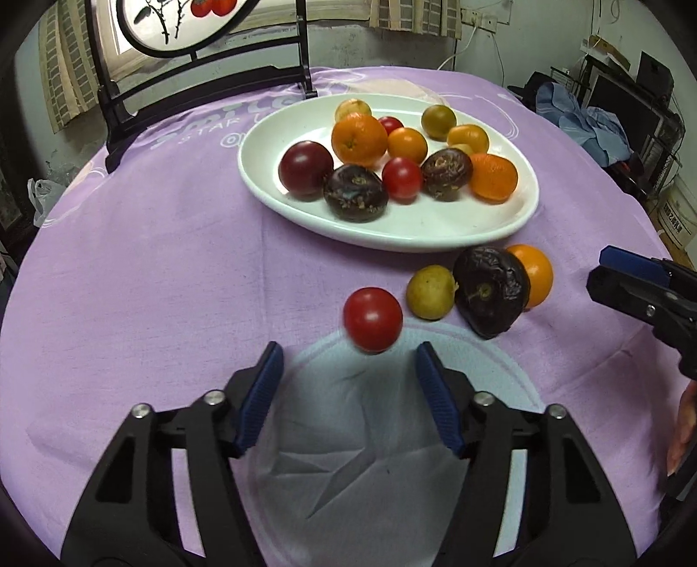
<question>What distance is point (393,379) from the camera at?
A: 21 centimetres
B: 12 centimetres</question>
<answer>B: 12 centimetres</answer>
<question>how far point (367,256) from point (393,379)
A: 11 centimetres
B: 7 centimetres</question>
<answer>B: 7 centimetres</answer>
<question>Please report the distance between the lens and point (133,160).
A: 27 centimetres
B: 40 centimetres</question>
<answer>A: 27 centimetres</answer>
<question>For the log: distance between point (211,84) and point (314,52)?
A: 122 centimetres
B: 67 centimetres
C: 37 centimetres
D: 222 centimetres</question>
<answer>B: 67 centimetres</answer>
